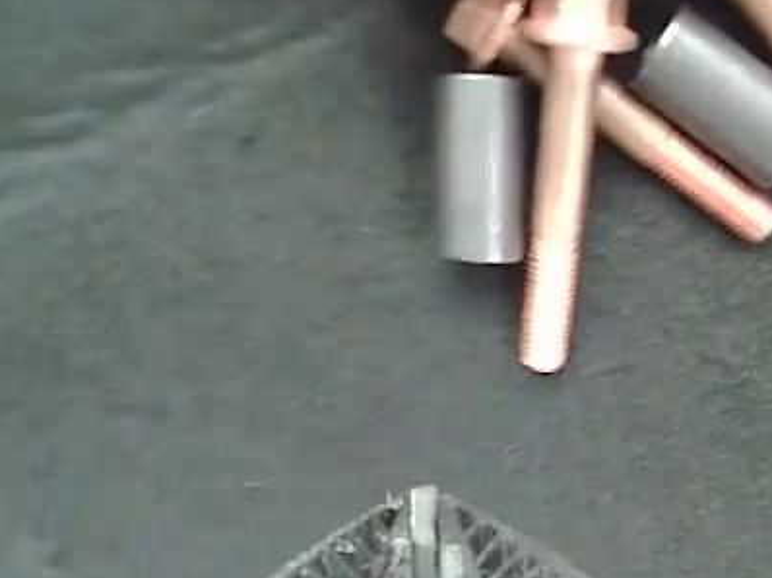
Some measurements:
<question>the sleeve @ (482,163) how wide
A) 1.8 cm
B) 3.5 cm</question>
<answer>A)</answer>
<question>please estimate depth for the bolt @ (561,179)
A) 16.8 cm
B) 4.6 cm
C) 2.4 cm
D) 8.8 cm</question>
<answer>A)</answer>
<question>What is the longest measurement of the sleeve @ (482,163)?
A) 2.3 cm
B) 3.5 cm</question>
<answer>B)</answer>
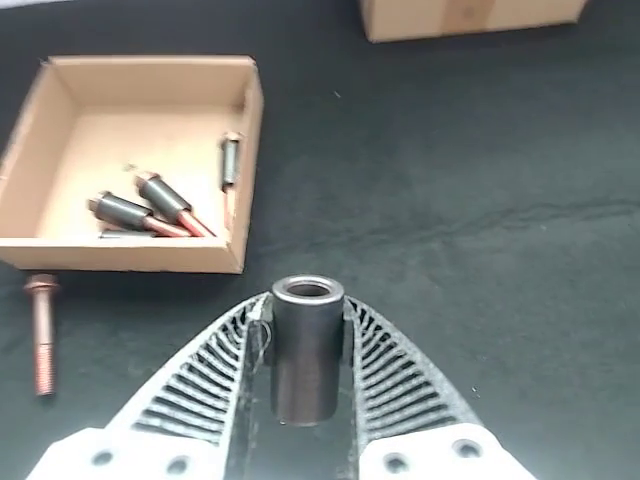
<question>please estimate depth for the sleeve @ (307,355)
A) 22.6 cm
B) 12.1 cm</question>
<answer>B)</answer>
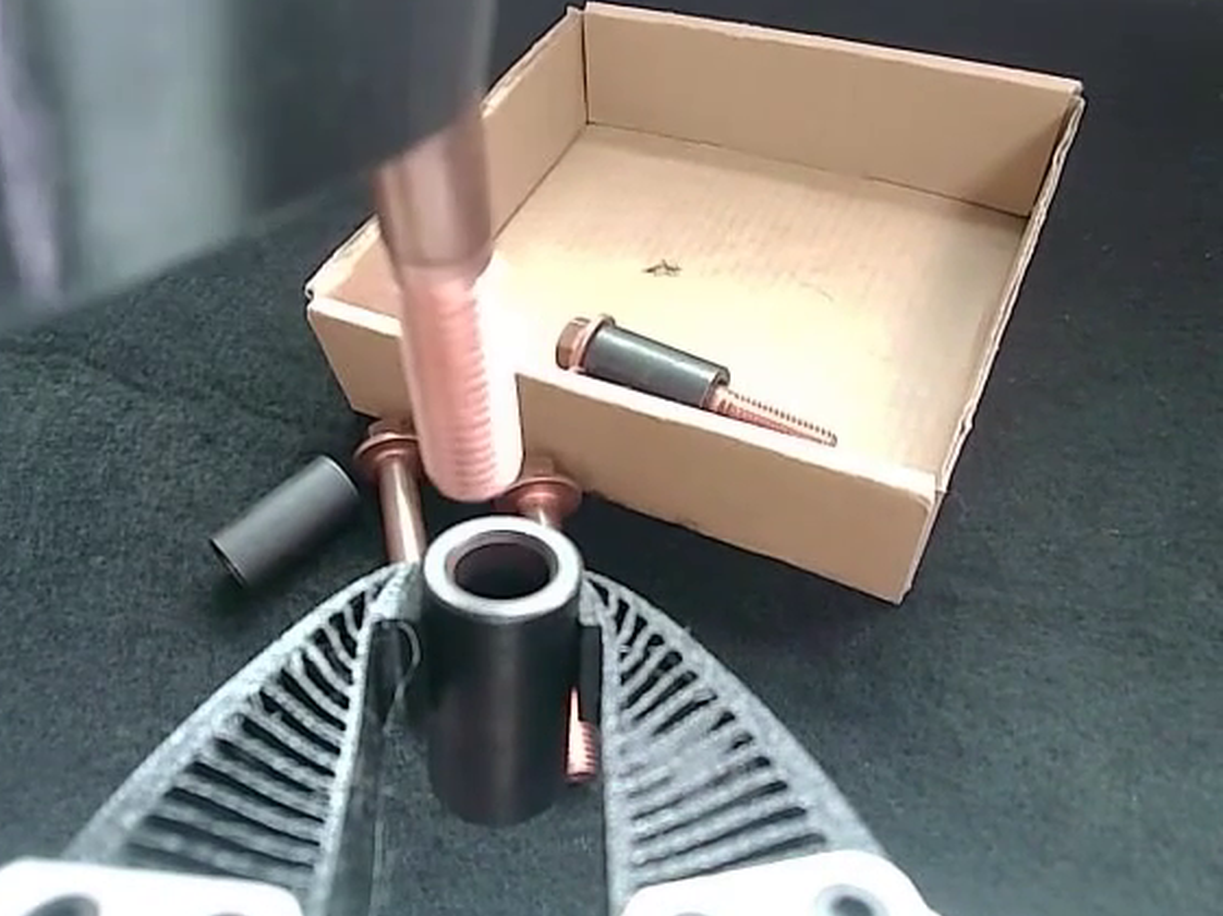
<question>please estimate depth for the loose dark sleeve @ (286,524)
A) 25.2 cm
B) 16.7 cm</question>
<answer>A)</answer>
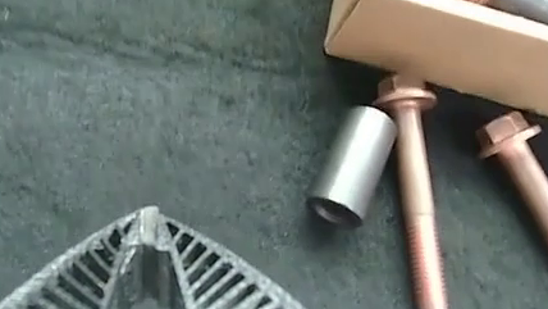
<question>please estimate depth for the loose sleeve @ (354,167)
A) 10.7 cm
B) 17.6 cm</question>
<answer>B)</answer>
